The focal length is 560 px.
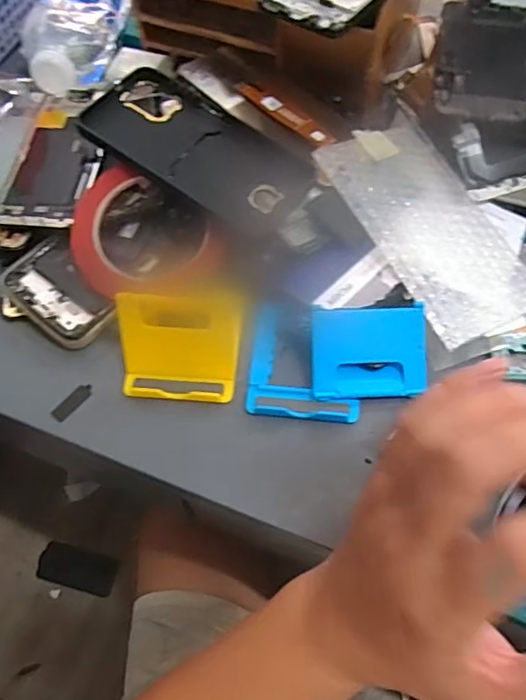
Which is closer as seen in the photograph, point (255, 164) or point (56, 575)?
point (255, 164)

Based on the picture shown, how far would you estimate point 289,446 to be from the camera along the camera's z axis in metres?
0.344

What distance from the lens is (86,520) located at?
102.3 centimetres

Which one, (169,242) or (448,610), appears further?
(169,242)

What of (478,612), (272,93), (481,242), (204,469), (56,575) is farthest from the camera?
(56,575)

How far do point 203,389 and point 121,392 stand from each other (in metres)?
0.053

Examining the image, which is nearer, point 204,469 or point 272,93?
point 204,469

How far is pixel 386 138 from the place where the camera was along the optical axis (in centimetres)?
42.3

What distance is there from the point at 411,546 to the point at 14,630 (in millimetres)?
964

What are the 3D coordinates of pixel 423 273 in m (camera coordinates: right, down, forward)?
(0.105, -0.050, 0.368)

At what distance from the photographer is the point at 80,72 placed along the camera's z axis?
46.5 cm

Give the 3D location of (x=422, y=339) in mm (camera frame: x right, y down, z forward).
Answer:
(101, -7, 356)

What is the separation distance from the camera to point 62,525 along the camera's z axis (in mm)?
1025

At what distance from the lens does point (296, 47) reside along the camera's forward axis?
0.439m

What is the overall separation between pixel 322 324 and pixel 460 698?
0.670 ft

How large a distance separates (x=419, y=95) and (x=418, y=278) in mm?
185

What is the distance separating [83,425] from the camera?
0.351 meters

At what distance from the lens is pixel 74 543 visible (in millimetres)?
1018

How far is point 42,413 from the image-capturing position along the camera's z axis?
0.354 meters

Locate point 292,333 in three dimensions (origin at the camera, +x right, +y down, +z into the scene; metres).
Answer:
(0.020, -0.011, 0.378)

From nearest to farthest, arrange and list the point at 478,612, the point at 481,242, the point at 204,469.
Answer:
the point at 478,612, the point at 204,469, the point at 481,242

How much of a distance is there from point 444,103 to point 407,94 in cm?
5.6

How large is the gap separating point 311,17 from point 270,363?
23.1 centimetres
